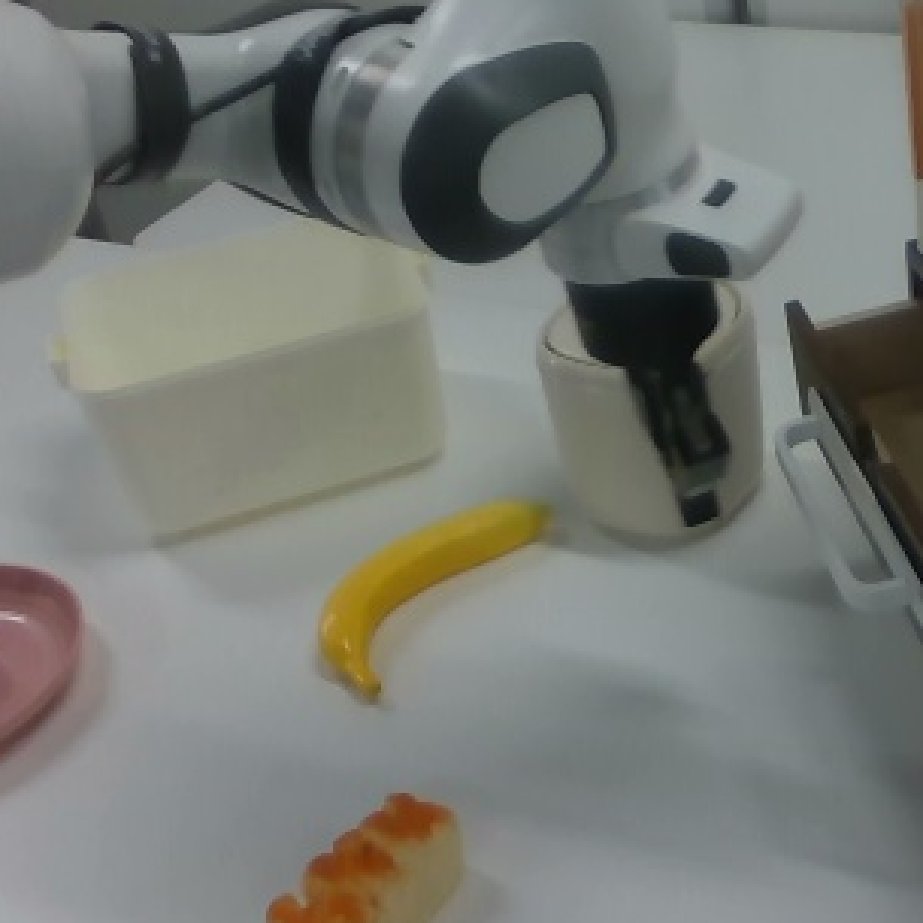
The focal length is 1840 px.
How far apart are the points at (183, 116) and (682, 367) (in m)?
0.269
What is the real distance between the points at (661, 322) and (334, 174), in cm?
18.6
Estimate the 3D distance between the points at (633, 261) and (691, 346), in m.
0.067
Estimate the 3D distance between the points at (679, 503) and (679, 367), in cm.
11.1
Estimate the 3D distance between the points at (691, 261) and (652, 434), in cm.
13.0
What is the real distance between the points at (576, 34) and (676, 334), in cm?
17.2
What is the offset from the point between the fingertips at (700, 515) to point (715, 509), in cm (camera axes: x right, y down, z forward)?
0.8, -0.4, -1.7
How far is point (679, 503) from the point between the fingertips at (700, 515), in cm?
2.3
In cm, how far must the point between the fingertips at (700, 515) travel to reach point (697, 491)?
2.9
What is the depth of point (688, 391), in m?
0.922
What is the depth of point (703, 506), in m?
0.995
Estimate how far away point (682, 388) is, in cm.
92.1
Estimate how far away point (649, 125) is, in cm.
83.7
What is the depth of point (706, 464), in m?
0.936
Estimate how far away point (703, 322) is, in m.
0.910
